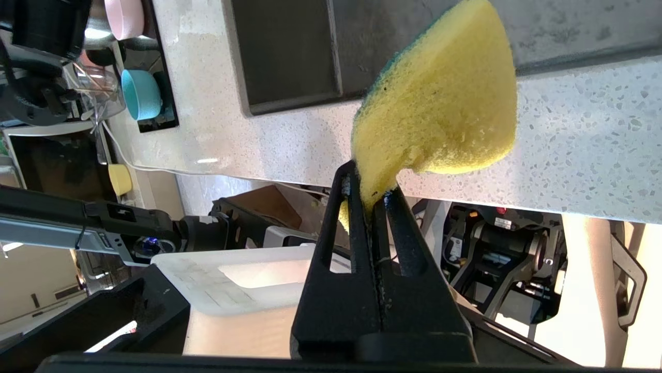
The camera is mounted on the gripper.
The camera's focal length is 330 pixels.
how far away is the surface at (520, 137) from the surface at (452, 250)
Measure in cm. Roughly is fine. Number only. 94
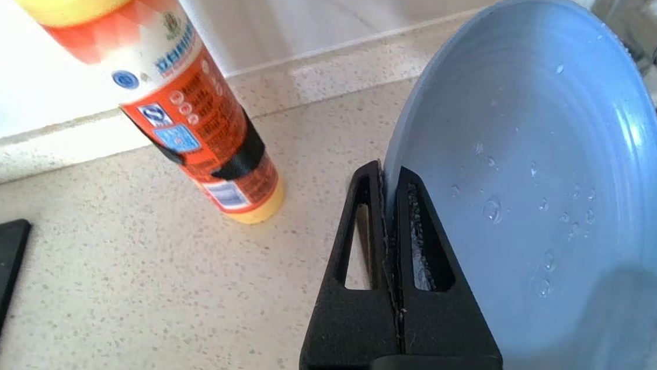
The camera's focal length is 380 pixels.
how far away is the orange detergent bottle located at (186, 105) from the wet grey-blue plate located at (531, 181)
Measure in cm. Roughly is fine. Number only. 18
